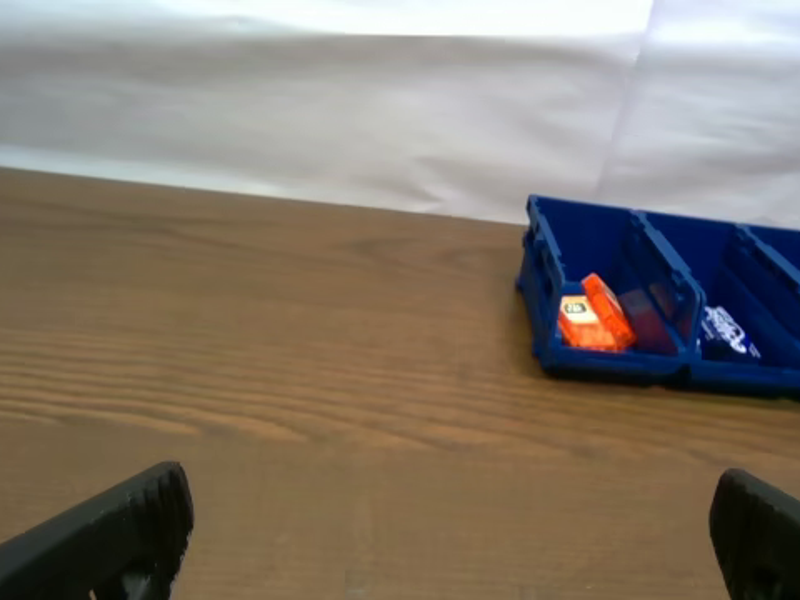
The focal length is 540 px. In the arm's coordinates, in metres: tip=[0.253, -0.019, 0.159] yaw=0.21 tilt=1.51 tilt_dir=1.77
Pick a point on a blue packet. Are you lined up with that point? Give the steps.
Blue packet: at (724, 340)
Where the gripper would land if lowered straight down: below the image
Offset right in the image: about 0.216 m
Offset up in the image: about 0.279 m
Image right, in the arm's axes = (cos(yaw), sin(yaw)) = (cos(0.21), sin(0.21)) = (0.978, 0.208)
Image up, in the arm's axes = (-sin(yaw), cos(yaw)) = (-0.208, 0.978)
Move = offset right * image right + offset up * image up = 0.216 * (0.978, 0.208) + 0.279 * (-0.208, 0.978) = (0.153, 0.318) m
Goal = tip + move = (0.253, -0.019) + (0.153, 0.318) = (0.406, 0.299) m
Distance to move = sqrt(0.153^2 + 0.318^2) = 0.353 m
Lined up (within 0.02 m)? 0.353 >= 0.02, so no
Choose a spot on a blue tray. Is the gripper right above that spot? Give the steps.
Blue tray: at (794, 282)
Where the gripper would land if lowered straight down: below the image
Offset right in the image: about 0.263 m
Offset up in the image: about 0.306 m
Image right, in the arm's axes = (cos(yaw), sin(yaw)) = (cos(0.21), sin(0.21)) = (0.978, 0.208)
Image up, in the arm's axes = (-sin(yaw), cos(yaw)) = (-0.208, 0.978)
Move = offset right * image right + offset up * image up = 0.263 * (0.978, 0.208) + 0.306 * (-0.208, 0.978) = (0.194, 0.354) m
Goal = tip + move = (0.253, -0.019) + (0.194, 0.354) = (0.447, 0.335) m
Distance to move = sqrt(0.194^2 + 0.354^2) = 0.404 m
Lined up (within 0.02 m)? 0.404 >= 0.02, so no
